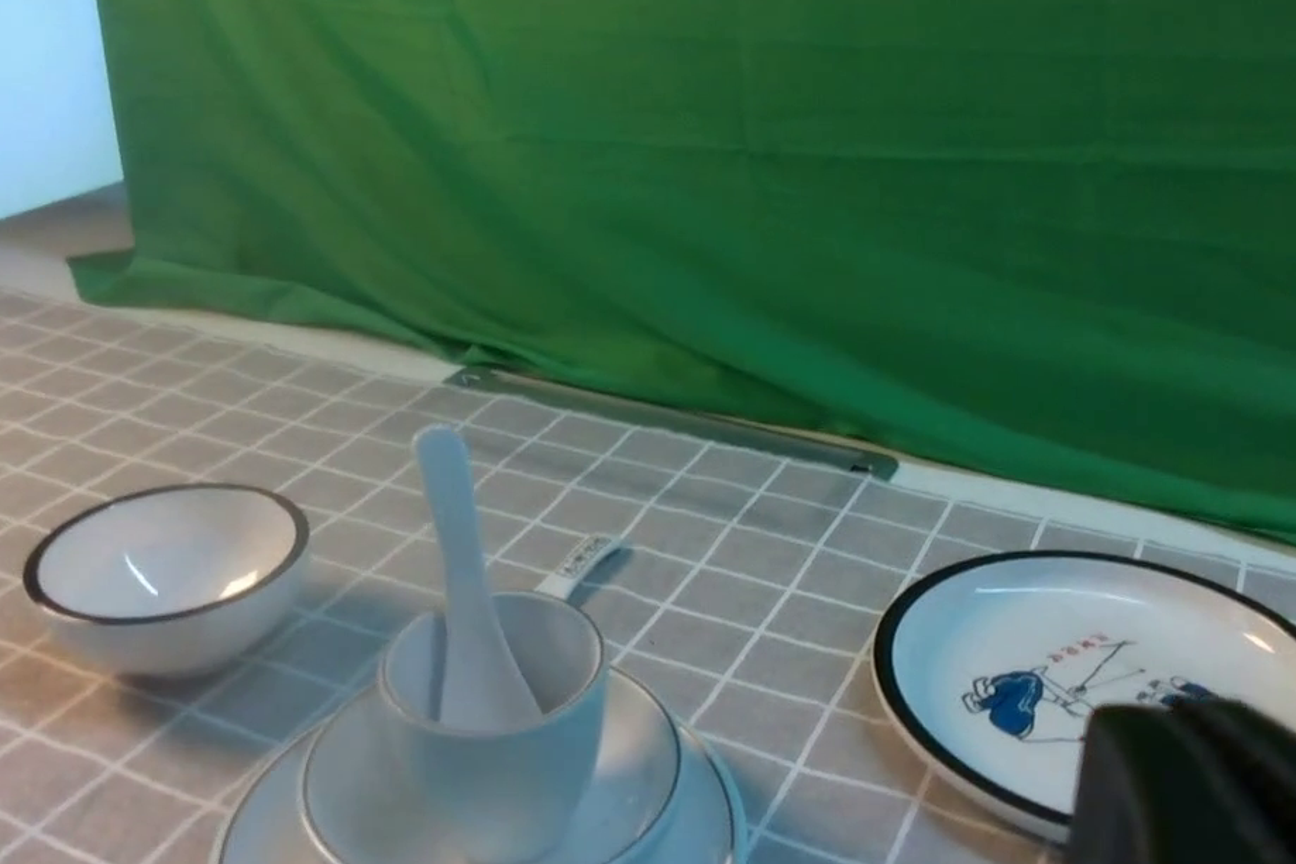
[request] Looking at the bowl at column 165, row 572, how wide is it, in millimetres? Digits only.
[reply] 111
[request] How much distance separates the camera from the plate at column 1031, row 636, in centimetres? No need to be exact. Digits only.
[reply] 57
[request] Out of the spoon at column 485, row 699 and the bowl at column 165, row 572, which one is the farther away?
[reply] bowl
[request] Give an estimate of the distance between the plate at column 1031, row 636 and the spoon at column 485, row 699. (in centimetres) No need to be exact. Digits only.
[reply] 26
